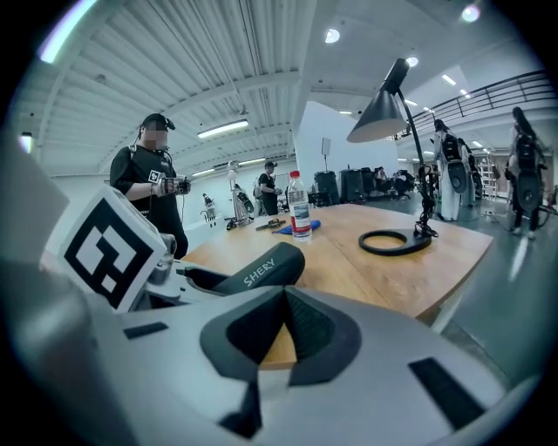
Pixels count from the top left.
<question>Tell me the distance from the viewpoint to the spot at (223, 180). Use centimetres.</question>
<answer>464.2 centimetres</answer>
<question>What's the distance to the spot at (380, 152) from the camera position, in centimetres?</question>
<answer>361.5 centimetres</answer>
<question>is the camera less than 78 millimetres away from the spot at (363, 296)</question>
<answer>Nope</answer>
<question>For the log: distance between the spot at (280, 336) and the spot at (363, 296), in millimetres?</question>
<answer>135 millimetres</answer>
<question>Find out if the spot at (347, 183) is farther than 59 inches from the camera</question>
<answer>Yep</answer>
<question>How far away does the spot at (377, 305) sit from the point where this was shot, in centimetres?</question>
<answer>14.3 centimetres</answer>
